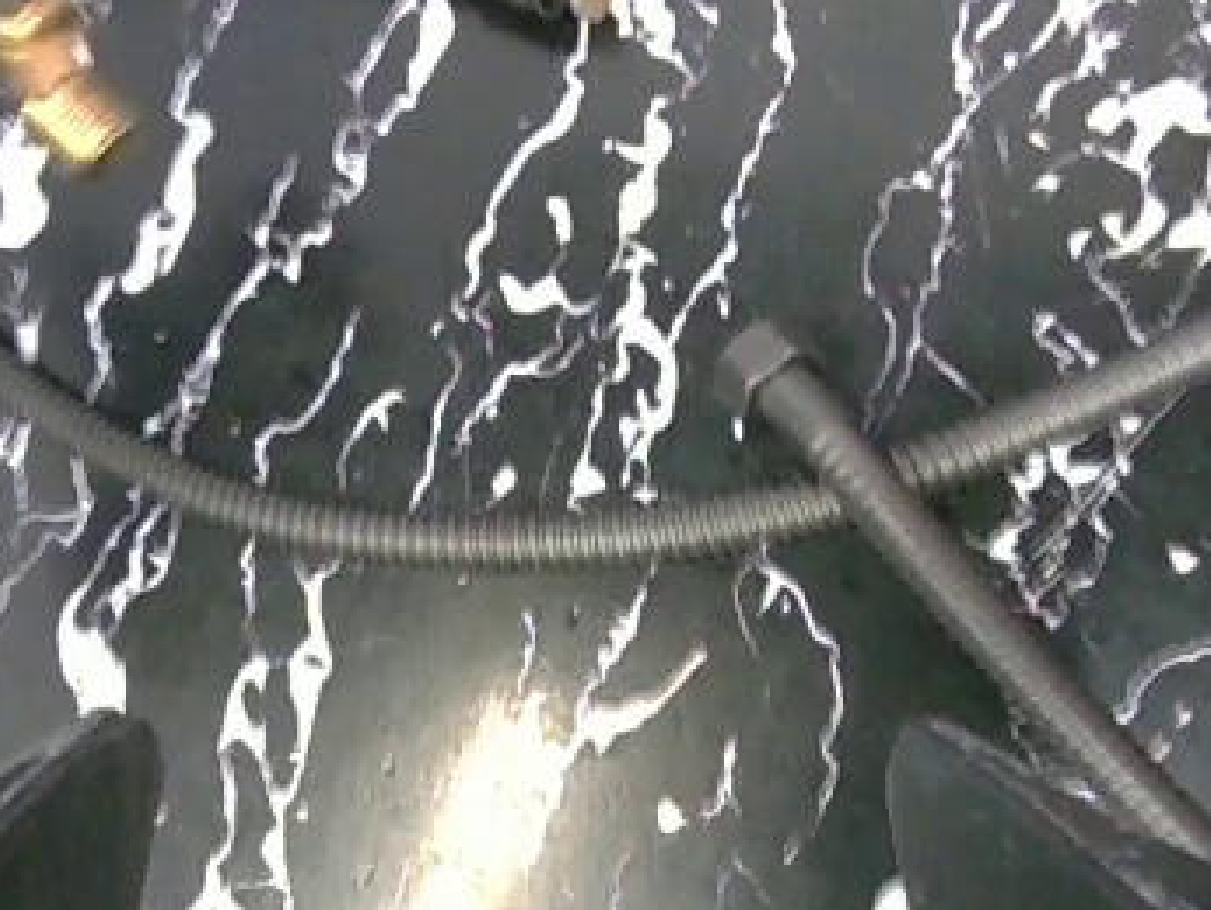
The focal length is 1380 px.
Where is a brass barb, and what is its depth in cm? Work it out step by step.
Pixel: (40, 47)
Edge pixels: (18, 7), (103, 159)
Size in pixels = √((103 - 18)² + (159 - 7)²) = 174 px
True size ≈ 3.4 cm
Distance = focal length × true size / size in pixels = 1380 × 3.4 / 174 = 27.0 cm
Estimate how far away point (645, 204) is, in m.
0.339
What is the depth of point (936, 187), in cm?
32.1
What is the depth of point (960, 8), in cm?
32.5
